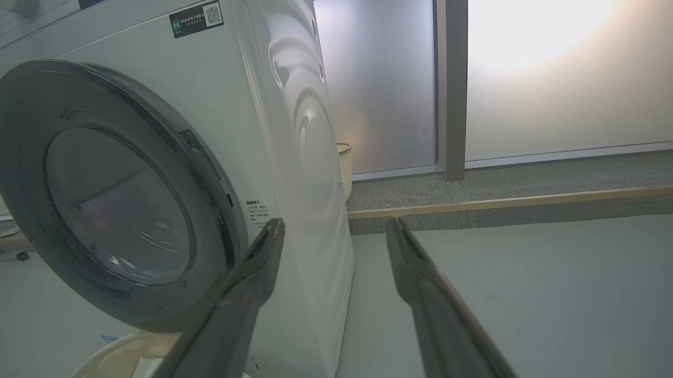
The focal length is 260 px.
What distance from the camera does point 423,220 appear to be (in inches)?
43.20

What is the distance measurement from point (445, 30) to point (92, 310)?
143.3 cm

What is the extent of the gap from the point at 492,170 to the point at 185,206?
4.382 ft

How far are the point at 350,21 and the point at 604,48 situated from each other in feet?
3.503

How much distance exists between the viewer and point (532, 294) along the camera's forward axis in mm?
739

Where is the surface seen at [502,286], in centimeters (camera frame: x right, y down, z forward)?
(52.1, 30.6, 78.4)

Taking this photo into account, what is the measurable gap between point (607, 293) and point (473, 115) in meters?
0.816

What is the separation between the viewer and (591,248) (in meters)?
0.849

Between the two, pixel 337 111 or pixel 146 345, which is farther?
pixel 337 111

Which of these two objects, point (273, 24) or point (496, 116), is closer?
point (273, 24)

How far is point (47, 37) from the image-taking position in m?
0.342

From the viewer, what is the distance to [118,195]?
0.491 m

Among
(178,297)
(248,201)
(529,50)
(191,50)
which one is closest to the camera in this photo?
(191,50)

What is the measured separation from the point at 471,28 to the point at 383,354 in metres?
1.227

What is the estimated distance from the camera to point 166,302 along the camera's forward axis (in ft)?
1.573

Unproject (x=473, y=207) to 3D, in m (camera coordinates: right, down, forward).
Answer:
(0.565, 0.080, 1.040)

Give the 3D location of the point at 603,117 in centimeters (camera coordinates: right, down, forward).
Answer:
(123.3, -32.1, 112.0)

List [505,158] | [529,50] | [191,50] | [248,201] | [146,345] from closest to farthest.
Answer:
[191,50] < [248,201] < [146,345] < [529,50] < [505,158]

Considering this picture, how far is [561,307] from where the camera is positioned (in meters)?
0.678

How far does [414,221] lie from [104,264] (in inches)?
39.53

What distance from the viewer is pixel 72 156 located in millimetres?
448

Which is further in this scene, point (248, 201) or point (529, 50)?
point (529, 50)

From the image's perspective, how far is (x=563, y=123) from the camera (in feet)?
3.792
